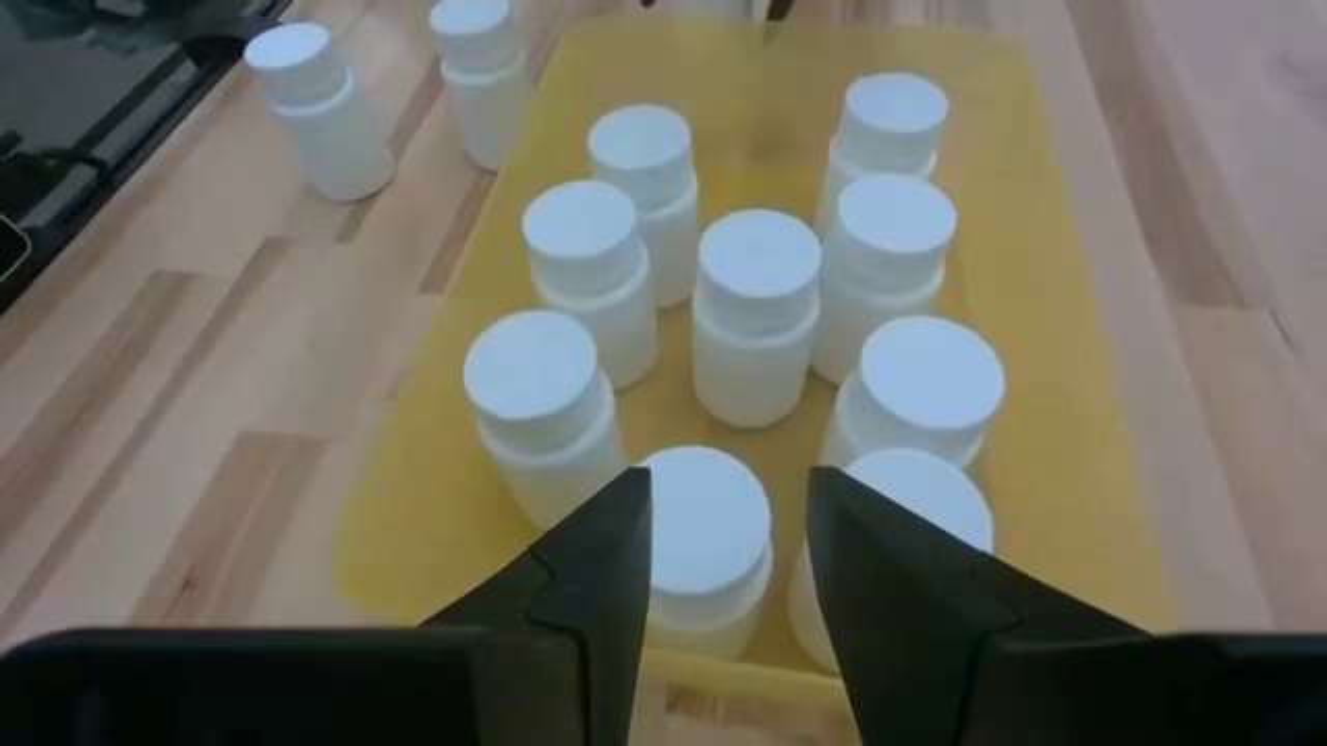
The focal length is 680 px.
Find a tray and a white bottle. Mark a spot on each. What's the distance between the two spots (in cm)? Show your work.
Tray: at (753, 81), depth ~ 29.5 cm
White bottle: at (320, 106), depth ~ 29.1 cm
Gap in the image plane ~ 18.9 cm
Depth gap = 29.5 - 29.1 = 0.4 cm
Total distance = sqrt(gap in the image plane**2 + depth gap**2) = sqrt(18.9**2 + 0.4**2) = 18.9 cm
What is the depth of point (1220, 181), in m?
0.306
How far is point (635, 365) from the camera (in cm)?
24.7
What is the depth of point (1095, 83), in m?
0.353
